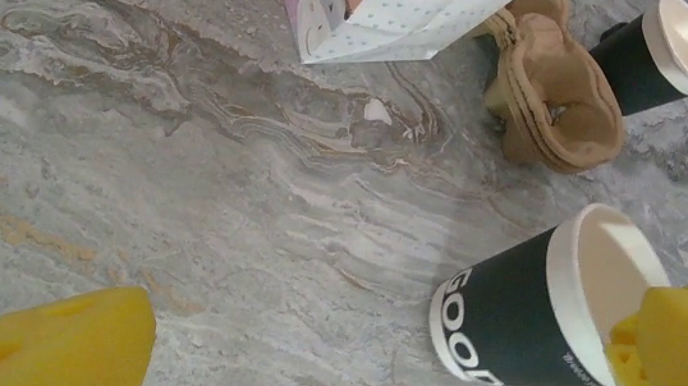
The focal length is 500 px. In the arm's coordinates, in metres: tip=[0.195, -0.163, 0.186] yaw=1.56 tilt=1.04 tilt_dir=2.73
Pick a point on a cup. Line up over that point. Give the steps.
Cup: pixel (527, 317)
Where the gripper would land: (179, 352)
Error right in the image ≈ 0.135 m
Error up in the image ≈ 0.016 m
Image right, in the arm's axes = (cos(yaw), sin(yaw)) = (cos(1.56), sin(1.56)) = (0.011, 1.000)
Image up, in the arm's axes = (-sin(yaw), cos(yaw)) = (-1.000, 0.011)
Move = error right × image right + error up × image up = 0.135 × (0.011, 1.000) + 0.016 × (-1.000, 0.011) = (-0.015, 0.135) m
Target = tip + move = (0.195, -0.163) + (-0.015, 0.135) = (0.180, -0.028) m
Distance to move = √((-0.015)² + 0.135²) = 0.136 m
Lined up before the move (within 0.02 m)? 0.136 ≥ 0.02, so no
